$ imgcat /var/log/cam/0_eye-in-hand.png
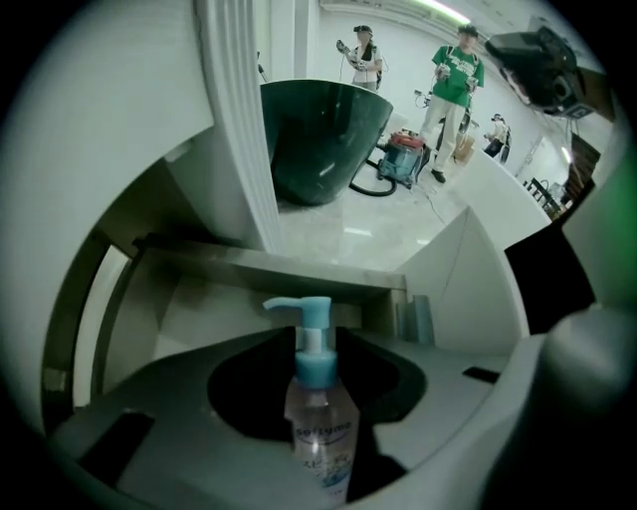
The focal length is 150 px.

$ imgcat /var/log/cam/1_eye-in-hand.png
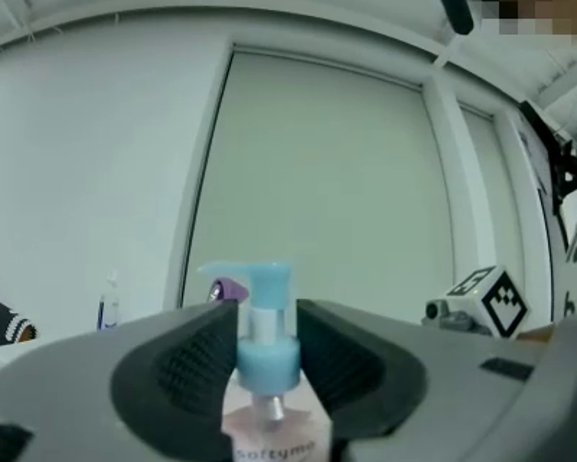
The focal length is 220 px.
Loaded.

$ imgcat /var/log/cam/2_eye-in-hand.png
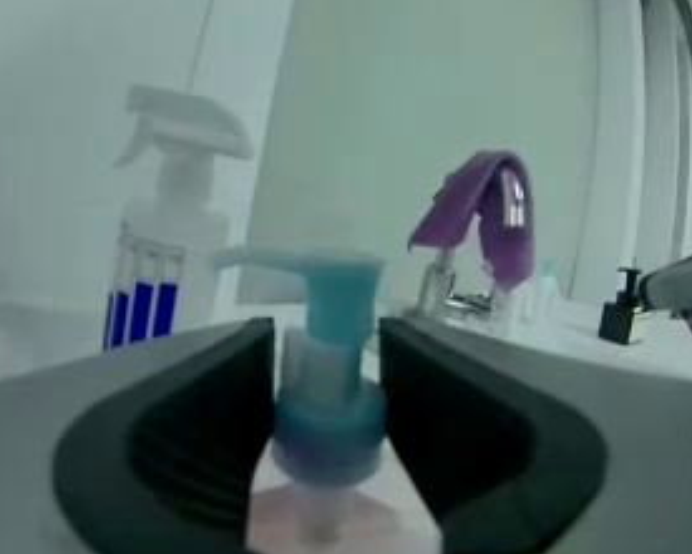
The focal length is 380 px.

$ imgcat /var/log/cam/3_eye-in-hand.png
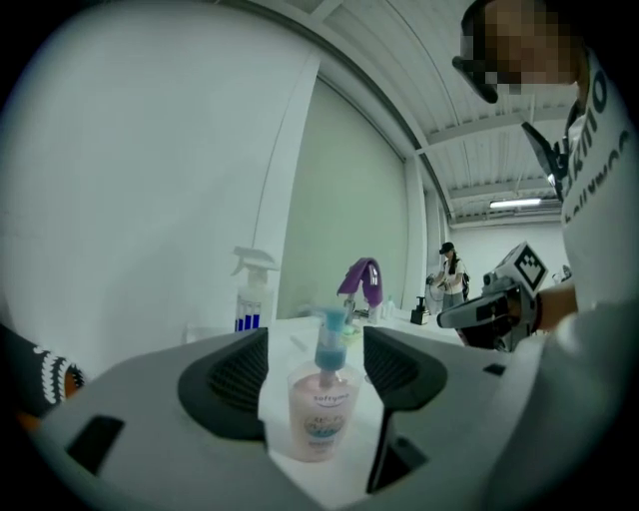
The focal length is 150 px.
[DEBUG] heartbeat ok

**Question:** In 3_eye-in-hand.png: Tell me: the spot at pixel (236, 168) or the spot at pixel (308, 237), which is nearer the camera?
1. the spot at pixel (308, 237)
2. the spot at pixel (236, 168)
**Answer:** 2

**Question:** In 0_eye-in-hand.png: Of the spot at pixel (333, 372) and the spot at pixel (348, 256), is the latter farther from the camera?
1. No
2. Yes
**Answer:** 2

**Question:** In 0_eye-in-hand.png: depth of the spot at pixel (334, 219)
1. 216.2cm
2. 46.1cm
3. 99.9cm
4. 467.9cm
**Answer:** 2

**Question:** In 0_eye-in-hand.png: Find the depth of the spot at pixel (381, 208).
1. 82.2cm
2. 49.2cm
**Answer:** 2

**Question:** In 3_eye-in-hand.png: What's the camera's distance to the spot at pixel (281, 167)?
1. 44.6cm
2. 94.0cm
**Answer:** 1

